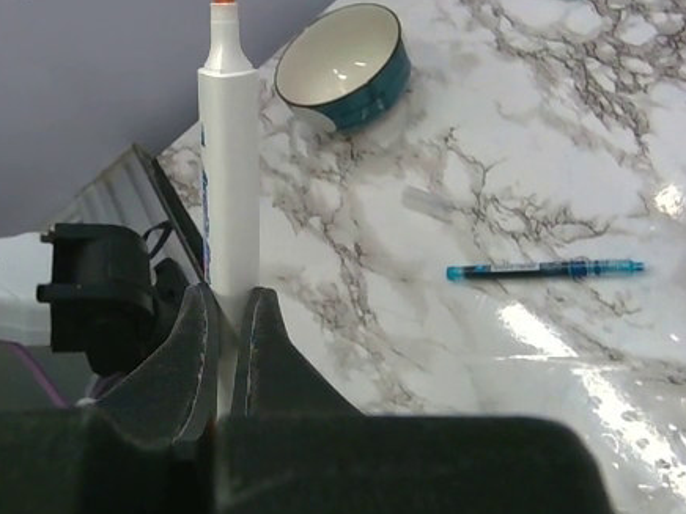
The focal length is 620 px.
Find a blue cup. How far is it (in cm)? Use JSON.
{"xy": [342, 74], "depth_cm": 54.3}
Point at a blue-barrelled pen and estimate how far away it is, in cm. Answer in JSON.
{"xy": [579, 268], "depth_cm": 37.4}
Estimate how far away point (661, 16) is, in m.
0.444
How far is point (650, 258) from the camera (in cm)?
36.2
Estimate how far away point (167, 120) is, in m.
0.712
